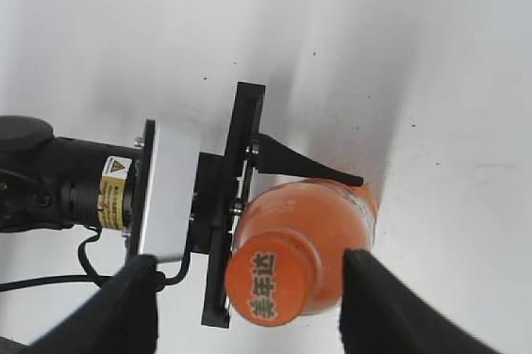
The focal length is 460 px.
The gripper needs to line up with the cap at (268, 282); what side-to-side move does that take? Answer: 6 mm to the right
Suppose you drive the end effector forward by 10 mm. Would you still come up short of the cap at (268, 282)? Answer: yes
